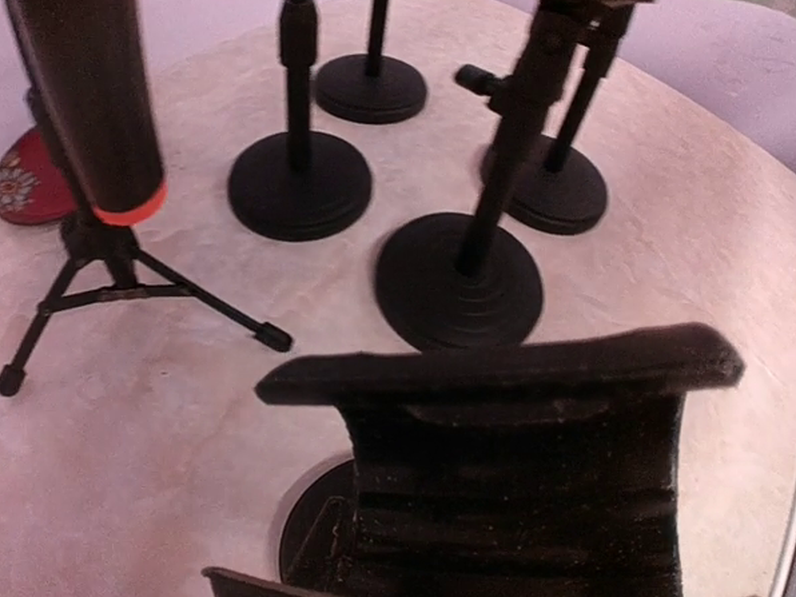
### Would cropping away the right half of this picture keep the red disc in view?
Yes

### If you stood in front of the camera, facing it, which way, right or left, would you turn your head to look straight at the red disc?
Right

